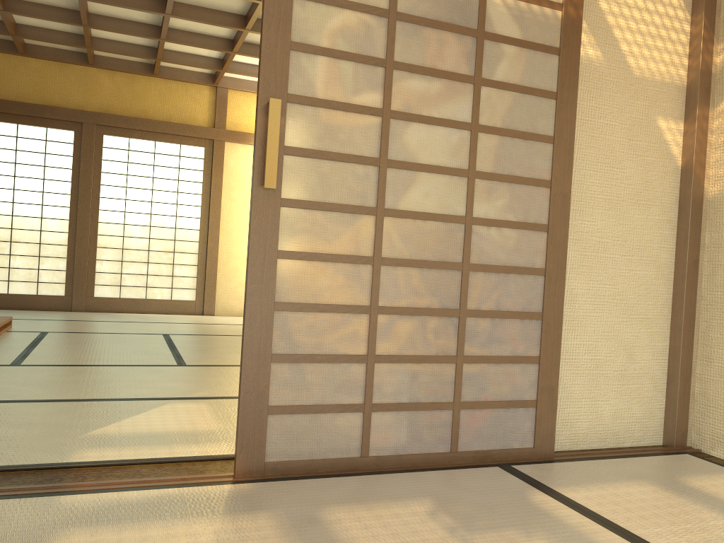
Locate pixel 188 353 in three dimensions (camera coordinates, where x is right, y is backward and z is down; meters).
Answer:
(-1.31, -4.74, 0.62)

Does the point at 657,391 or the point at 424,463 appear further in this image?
the point at 657,391

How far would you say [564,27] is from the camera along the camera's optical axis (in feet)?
8.39

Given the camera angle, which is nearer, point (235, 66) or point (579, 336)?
point (579, 336)

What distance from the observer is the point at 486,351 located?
2483 mm

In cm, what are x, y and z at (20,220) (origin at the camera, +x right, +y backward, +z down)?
(-393, -721, -58)

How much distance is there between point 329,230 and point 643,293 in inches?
62.3

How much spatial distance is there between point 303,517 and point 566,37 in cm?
209

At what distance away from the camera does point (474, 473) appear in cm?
234

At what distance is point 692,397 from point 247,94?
6633 mm

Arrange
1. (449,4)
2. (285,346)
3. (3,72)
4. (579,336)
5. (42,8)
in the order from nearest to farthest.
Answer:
(285,346), (449,4), (579,336), (42,8), (3,72)

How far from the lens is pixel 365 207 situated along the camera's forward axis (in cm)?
227

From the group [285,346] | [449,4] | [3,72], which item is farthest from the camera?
[3,72]

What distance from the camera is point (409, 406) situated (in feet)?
7.75

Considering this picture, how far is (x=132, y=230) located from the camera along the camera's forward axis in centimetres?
765

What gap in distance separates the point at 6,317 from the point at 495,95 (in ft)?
15.9

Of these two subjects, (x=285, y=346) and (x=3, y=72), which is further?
(x=3, y=72)

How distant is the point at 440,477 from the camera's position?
226 centimetres

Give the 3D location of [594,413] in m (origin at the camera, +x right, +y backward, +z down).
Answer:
(1.04, -2.81, 0.64)

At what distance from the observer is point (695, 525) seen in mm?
1959

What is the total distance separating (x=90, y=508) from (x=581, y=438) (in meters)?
2.02

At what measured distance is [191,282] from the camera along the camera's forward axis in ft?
26.0

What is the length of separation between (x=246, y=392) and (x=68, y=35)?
604 centimetres
